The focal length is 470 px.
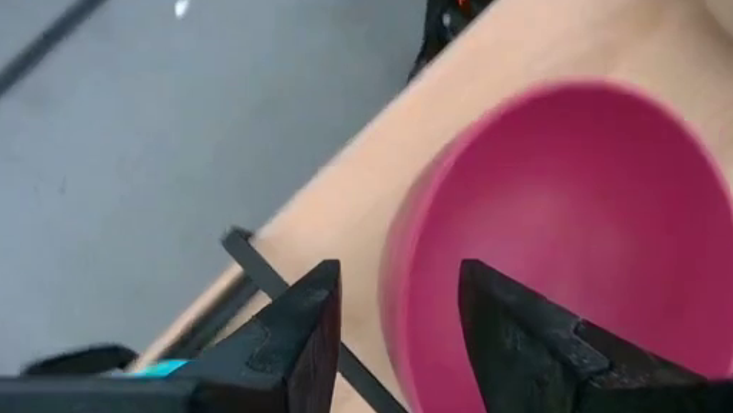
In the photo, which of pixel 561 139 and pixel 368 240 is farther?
pixel 368 240

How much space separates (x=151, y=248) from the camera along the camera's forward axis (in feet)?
4.23

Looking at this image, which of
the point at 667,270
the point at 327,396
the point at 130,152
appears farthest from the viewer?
the point at 130,152

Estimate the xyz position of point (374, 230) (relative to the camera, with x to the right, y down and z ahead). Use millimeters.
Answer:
(4, 13, 257)

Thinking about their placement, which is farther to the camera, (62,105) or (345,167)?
(62,105)

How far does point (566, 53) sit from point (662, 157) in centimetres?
11.0

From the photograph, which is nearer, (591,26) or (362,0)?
(591,26)

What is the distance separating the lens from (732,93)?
0.26 metres

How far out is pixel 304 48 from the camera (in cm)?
133.1

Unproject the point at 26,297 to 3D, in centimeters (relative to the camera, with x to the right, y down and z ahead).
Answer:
(-95.9, 25.6, 130.1)

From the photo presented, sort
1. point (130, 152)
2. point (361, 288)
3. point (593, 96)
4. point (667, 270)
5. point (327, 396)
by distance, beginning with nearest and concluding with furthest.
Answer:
1. point (327, 396)
2. point (593, 96)
3. point (667, 270)
4. point (361, 288)
5. point (130, 152)

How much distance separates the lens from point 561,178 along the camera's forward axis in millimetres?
197

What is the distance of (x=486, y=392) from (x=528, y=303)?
2.4cm

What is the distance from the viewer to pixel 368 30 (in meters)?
1.32

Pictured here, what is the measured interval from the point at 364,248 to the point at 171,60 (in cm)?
132.3

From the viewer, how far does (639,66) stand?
0.854 ft

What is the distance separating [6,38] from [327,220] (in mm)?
1669

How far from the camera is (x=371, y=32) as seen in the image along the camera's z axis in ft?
4.33

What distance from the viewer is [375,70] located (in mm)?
1305

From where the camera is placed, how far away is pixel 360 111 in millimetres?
1293

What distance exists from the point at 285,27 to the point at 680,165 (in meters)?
1.32

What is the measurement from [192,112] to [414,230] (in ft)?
4.32

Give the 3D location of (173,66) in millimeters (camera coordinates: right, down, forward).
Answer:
(-568, -412, 1356)
